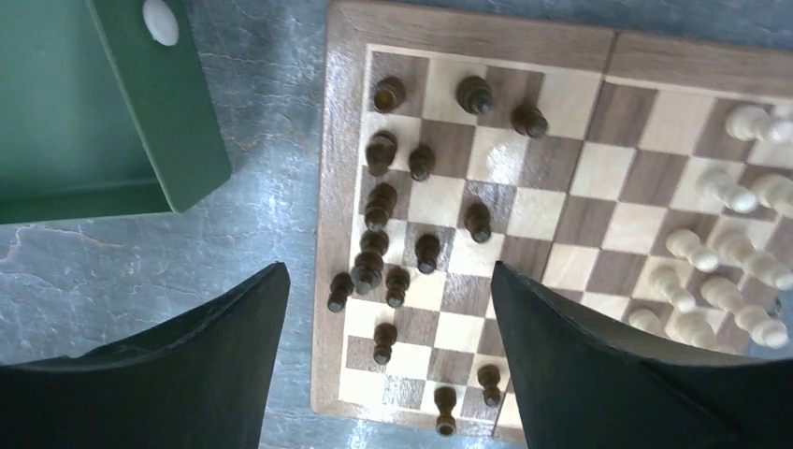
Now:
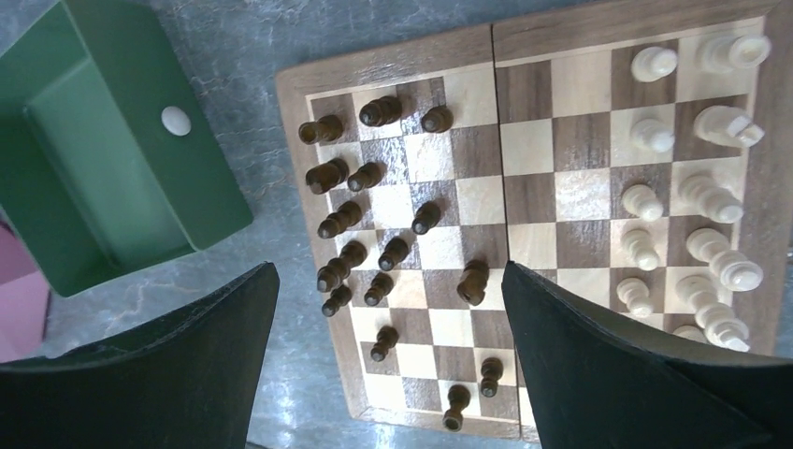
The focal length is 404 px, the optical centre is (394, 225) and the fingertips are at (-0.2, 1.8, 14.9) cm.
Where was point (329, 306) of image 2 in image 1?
[337, 300]
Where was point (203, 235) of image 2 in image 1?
[181, 189]
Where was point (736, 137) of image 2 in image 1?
out of view
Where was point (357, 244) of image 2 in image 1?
[382, 234]
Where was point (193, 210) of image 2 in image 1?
[174, 155]
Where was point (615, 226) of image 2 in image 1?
[650, 262]
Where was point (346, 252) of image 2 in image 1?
[372, 242]
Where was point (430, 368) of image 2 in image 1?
[422, 368]
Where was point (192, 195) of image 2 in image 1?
[173, 135]
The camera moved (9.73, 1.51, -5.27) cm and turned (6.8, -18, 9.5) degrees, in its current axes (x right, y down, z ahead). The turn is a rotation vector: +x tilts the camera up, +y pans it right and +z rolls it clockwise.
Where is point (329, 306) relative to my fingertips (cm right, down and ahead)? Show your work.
Match in image 1: (337, 300)
Lens distortion: small
Corrected for the turn = (337, 300) rotated by (-6.8, 18, -9.5) degrees = (483, 350)
Shift in x = 483 - 329 = 154 px
Pixels from centre = 483 - 394 = 89 px
Depth = (focal length * move right - pixels from centre * move ahead) / shift = (404 * 9.73 - 89 * (-5.27)) / 154 = (3930.92 - (-469.03)) / 154 = 4399.95 / 154 = 28.6 cm
Right of the camera = (x - centre x) * depth / focal length = (329 - 394) * 28.6 / 404 = -4.6 cm
Down from the camera = (y - centre y) * depth / focal length = (306 - 225) * 28.6 / 404 = 5.7 cm
Offset = (right, down, depth) - fingertips = (-4.6, 5.7, 28.6) - (-0.2, 1.8, 14.9) = (-4.4, 3.9, 13.7) cm
Between the fingers? no
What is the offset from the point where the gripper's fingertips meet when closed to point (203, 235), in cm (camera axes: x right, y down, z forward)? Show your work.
Match in image 1: (181, 189)
Lens distortion: small
Corrected for the turn = (181, 189) rotated by (-6.8, 18, -9.5) degrees = (325, 261)
Shift in x = 325 - 203 = 122 px
Pixels from centre = 325 - 394 = -69 px
Depth = (focal length * move right - pixels from centre * move ahead) / shift = (404 * 9.73 - (-69) * (-5.27)) / 122 = (3930.92 - 363.63) / 122 = 3567.29 / 122 = 29.2 cm
Right of the camera = (x - centre x) * depth / focal length = (203 - 394) * 29.2 / 404 = -13.8 cm
Down from the camera = (y - centre y) * depth / focal length = (235 - 225) * 29.2 / 404 = 0.7 cm
Offset = (right, down, depth) - fingertips = (-13.8, 0.7, 29.2) - (-0.2, 1.8, 14.9) = (-13.6, -1.1, 14.3) cm
Between the fingers? no
